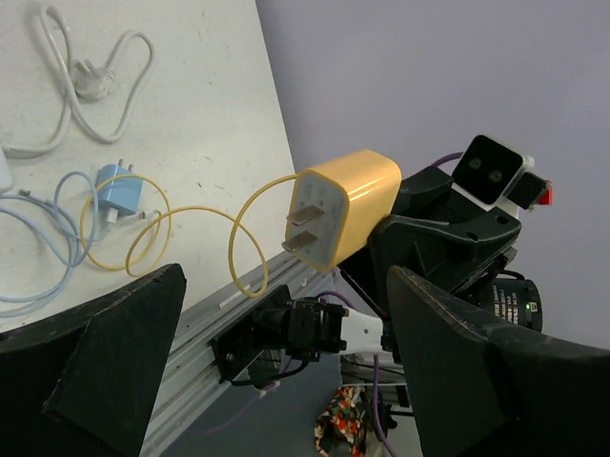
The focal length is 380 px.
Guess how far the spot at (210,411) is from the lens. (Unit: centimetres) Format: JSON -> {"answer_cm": 50.8}
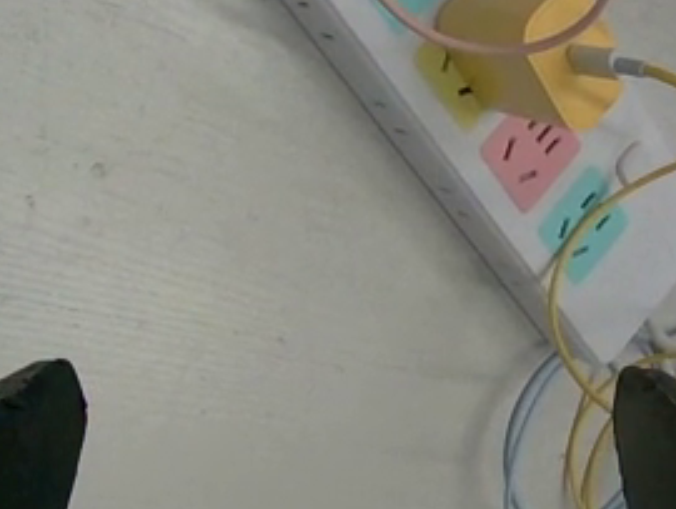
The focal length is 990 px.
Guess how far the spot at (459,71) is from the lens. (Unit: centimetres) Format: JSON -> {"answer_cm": 31.3}
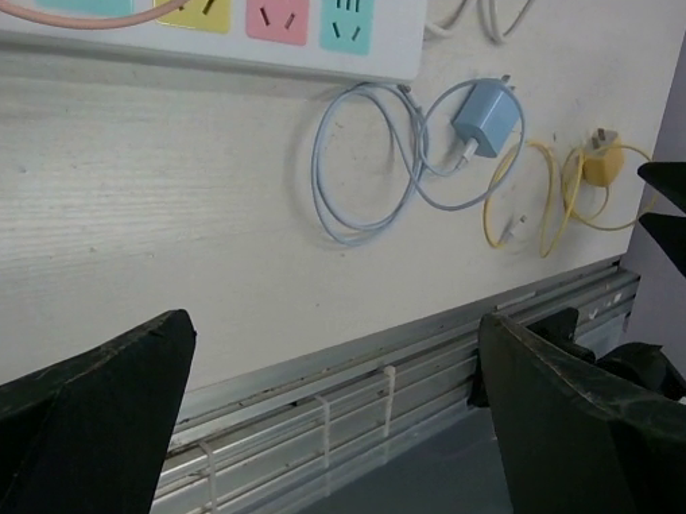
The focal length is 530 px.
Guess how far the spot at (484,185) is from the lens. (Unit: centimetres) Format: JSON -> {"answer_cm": 44.8}
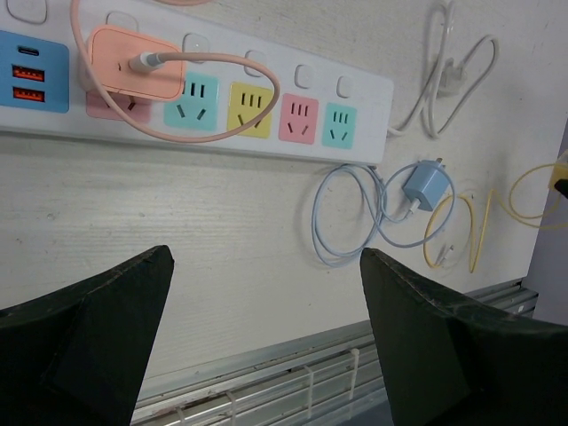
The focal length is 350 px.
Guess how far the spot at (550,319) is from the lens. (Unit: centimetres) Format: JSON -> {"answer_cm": 69.4}
